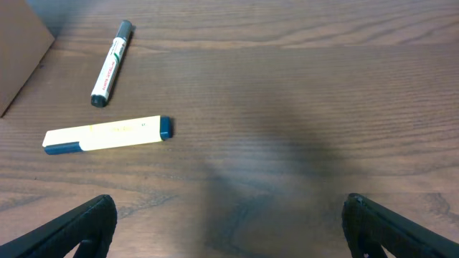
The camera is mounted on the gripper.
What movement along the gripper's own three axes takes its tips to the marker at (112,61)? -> Looks like 135 millimeters left, 29 millimeters up and 203 millimeters forward.
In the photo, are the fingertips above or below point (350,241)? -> In the photo, the fingertips are above point (350,241).
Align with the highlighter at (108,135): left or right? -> My answer: left.
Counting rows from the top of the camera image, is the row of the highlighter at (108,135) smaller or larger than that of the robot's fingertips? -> The row number is smaller for the highlighter at (108,135).
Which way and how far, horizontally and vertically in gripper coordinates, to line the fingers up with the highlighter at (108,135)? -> The sideways and vertical offset from the gripper's axis to the highlighter at (108,135) is 110 millimeters left and 24 millimeters down.
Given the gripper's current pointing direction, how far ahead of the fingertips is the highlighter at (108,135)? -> 119 millimeters forward.
